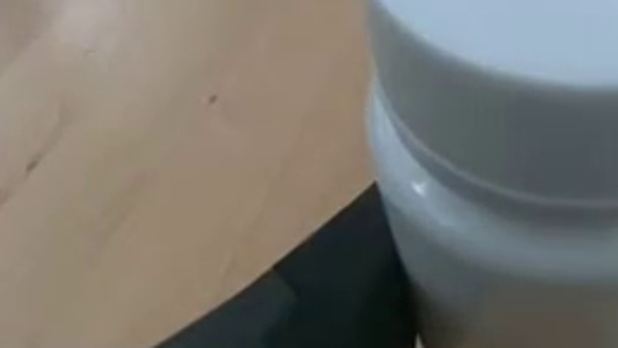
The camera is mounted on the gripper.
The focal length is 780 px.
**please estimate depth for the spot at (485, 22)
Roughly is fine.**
5 centimetres

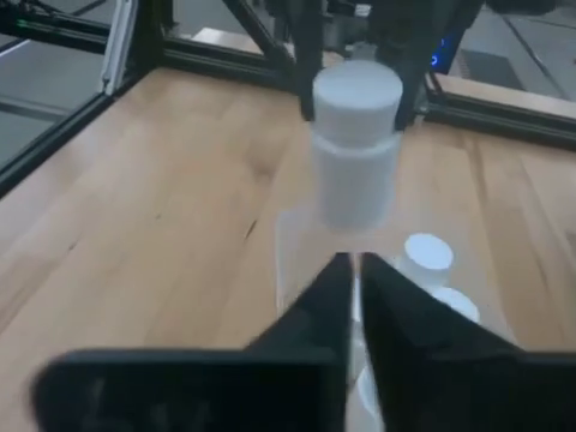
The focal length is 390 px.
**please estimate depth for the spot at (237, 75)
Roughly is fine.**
60 centimetres

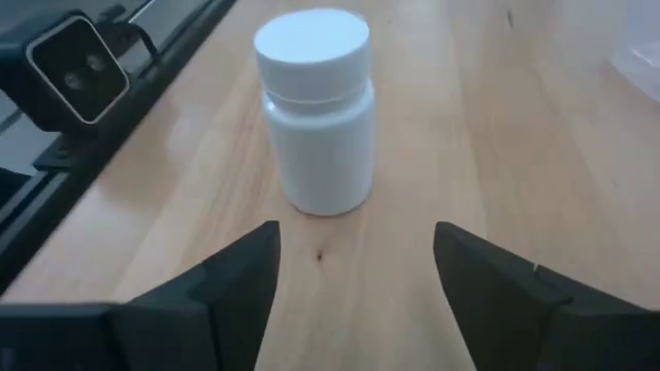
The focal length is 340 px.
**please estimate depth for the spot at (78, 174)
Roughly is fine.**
17 centimetres

